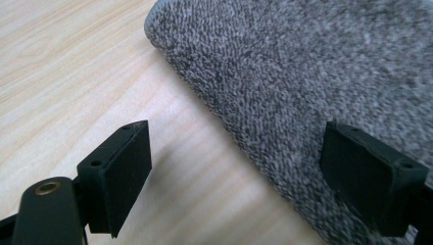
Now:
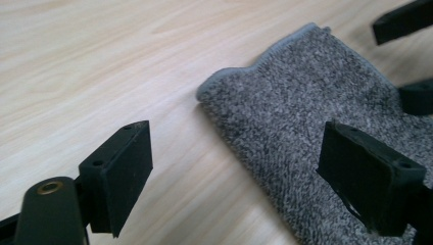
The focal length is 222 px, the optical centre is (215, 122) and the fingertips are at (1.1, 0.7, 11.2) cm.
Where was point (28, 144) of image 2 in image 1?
[16, 105]
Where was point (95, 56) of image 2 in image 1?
[78, 16]
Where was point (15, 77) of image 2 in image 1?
[6, 44]
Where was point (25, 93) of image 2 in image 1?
[14, 58]
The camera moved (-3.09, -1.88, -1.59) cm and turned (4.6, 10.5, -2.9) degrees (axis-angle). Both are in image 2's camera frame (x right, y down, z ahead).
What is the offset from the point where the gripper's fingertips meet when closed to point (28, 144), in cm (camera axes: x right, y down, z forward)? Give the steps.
In image 1: (16, 105)
Lens distortion: small
Corrected for the turn = (16, 105) rotated by (-4.6, -10.5, 2.9) degrees = (-70, 108)
Parallax in x = -70 - 28 = -98 px
Pixels from centre = -70 - 215 = -285 px
Depth = (focal length * move right - pixels from centre * move ahead) / parallax = (222 * (-3.09) - (-285) * (-1.59)) / (-98) = (-685.98 - 453.15) / (-98) = -1139.13 / (-98) = 11.6 cm
Right of the camera = (x - centre x) * depth / focal length = (28 - 215) * 11.6 / 222 = -9.8 cm
Down from the camera = (y - centre y) * depth / focal length = (144 - 122) * 11.6 / 222 = 1.1 cm
Offset = (right, down, depth) - fingertips = (-9.8, 1.1, 11.6) - (1.1, 0.7, 11.2) = (-10.9, 0.4, 0.4) cm
Would the fingertips close on that exact spot? no
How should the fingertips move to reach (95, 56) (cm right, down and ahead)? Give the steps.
In image 1: (78, 16)
Lens distortion: small
Corrected for the turn = (78, 16) rotated by (-4.6, -10.5, 2.9) degrees = (27, 16)
Parallax in x = 27 - 95 = -68 px
Pixels from centre = 27 - 215 = -188 px
Depth = (focal length * move right - pixels from centre * move ahead) / parallax = (222 * (-3.09) - (-188) * (-1.59)) / (-68) = (-685.98 - 298.92) / (-68) = -984.9 / (-68) = 14.5 cm
Right of the camera = (x - centre x) * depth / focal length = (95 - 215) * 14.5 / 222 = -7.8 cm
Down from the camera = (y - centre y) * depth / focal length = (56 - 122) * 14.5 / 222 = -4.3 cm
Offset = (right, down, depth) - fingertips = (-7.8, -4.3, 14.5) - (1.1, 0.7, 11.2) = (-8.9, -5.0, 3.3) cm
Would the fingertips close on that exact spot? no
